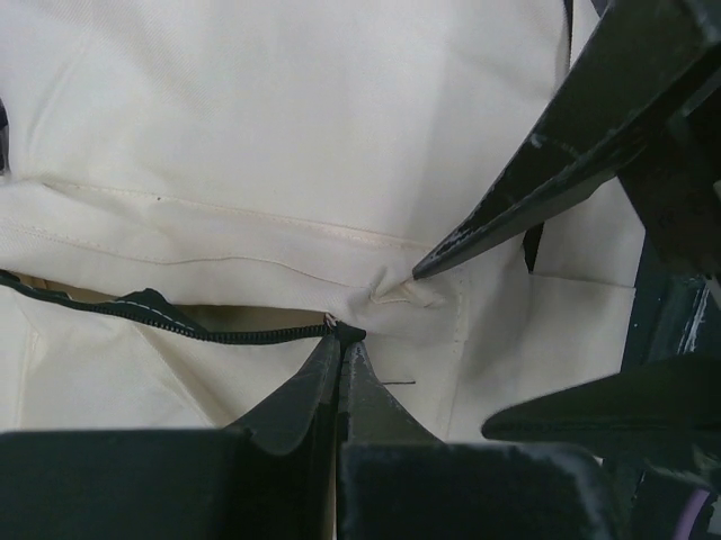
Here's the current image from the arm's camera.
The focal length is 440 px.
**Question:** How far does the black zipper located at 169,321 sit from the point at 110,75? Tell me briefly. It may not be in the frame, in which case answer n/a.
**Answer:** approx 12.9 cm

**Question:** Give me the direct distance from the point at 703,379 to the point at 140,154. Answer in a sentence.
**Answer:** It comes to 24.5 cm.

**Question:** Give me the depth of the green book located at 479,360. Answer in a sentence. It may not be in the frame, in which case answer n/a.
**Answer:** n/a

